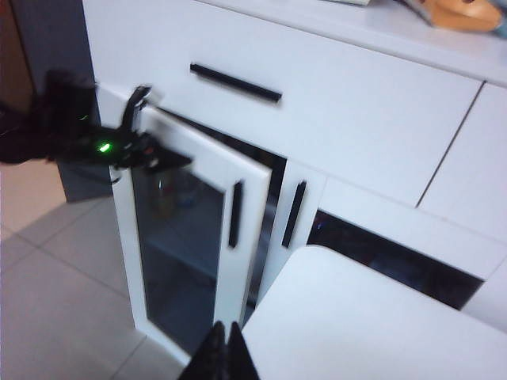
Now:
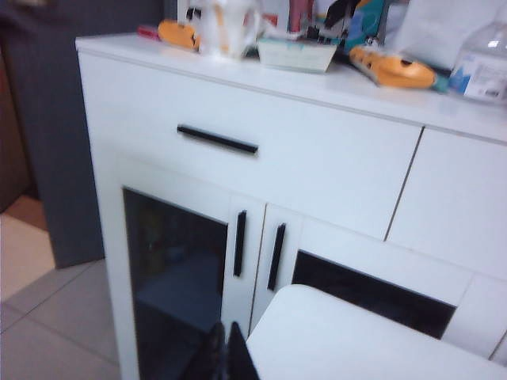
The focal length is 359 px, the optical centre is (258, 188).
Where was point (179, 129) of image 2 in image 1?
[192, 67]
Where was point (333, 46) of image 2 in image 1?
out of view
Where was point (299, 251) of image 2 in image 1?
[319, 210]
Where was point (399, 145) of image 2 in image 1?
[451, 101]
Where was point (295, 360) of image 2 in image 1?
[310, 327]
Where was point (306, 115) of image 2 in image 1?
[342, 59]
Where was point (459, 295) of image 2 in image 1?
[491, 269]
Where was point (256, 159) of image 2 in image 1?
[278, 108]
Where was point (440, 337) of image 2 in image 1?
[460, 309]
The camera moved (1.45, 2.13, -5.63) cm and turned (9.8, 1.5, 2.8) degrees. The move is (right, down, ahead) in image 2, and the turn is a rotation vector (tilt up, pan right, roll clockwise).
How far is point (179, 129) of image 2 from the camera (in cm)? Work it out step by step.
Same point in image 1: (192, 67)
Lens distortion: small
With the camera's turn undone = (192, 67) rotated by (-9.8, -1.5, -2.8) degrees = (181, 135)
Disparity in y = 135 − 129 = 6 px, too small to triangulate
Depth ≈ 61.2 cm
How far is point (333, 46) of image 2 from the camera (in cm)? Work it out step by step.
Same point in image 1: out of view, so can't triangulate
Depth ≈ 58.7 cm
